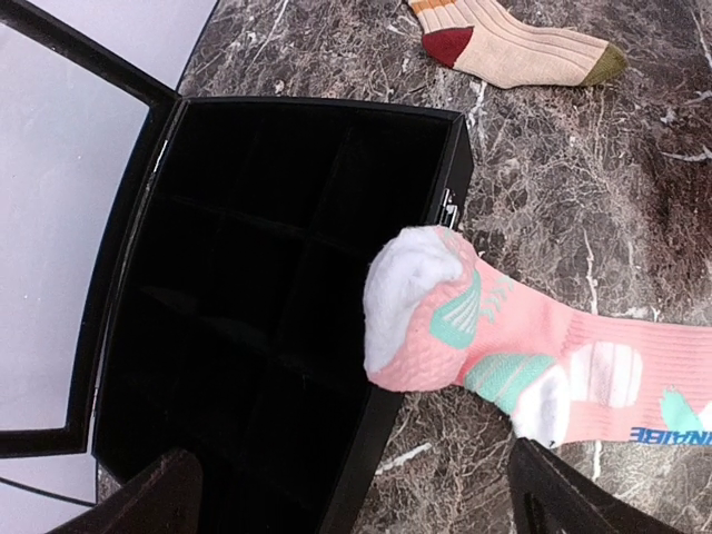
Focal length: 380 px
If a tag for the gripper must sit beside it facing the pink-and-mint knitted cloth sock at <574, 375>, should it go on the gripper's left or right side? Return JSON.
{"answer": "right"}
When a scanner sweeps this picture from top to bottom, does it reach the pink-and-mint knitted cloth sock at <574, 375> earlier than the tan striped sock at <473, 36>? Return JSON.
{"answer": "no"}
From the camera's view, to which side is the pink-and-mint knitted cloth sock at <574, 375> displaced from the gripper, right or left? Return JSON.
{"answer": "right"}
